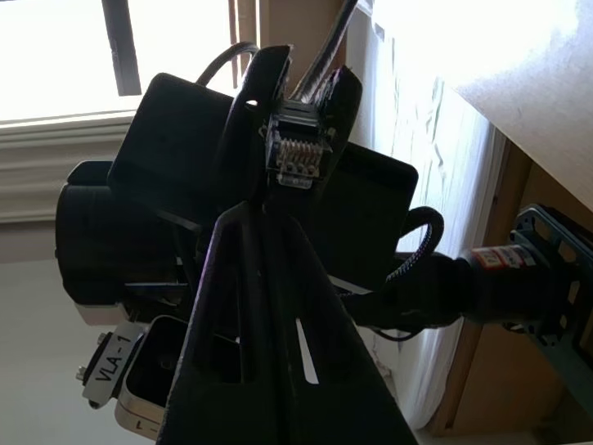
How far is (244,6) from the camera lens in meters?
2.374

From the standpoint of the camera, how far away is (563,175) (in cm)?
54.1

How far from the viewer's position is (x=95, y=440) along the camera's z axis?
1.810 meters

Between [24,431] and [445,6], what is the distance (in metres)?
1.922

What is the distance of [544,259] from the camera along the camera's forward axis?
0.608 metres

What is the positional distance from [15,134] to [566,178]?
7.937ft

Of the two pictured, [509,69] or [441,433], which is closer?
[509,69]

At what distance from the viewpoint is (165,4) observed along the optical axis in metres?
2.393

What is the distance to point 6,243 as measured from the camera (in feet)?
8.597

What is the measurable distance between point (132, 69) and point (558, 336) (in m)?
2.342

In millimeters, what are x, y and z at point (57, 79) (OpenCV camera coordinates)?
(-1168, -702, 2467)

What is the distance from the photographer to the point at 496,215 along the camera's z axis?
1.370 m

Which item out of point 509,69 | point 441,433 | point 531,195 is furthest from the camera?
point 441,433

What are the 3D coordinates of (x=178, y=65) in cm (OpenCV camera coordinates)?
(-58.3, -76.8, 256.9)

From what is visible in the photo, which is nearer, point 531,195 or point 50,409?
point 531,195

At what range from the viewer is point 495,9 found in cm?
66.3

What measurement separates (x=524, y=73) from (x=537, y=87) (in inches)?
1.25

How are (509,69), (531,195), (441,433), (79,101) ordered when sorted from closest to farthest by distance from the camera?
(509,69) < (531,195) < (441,433) < (79,101)

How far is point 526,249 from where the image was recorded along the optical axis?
62.7 centimetres

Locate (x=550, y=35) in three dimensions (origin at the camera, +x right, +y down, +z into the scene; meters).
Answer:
(0.240, -0.180, 0.561)

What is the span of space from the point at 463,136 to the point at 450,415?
0.979 metres

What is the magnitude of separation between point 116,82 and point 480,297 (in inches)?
91.72
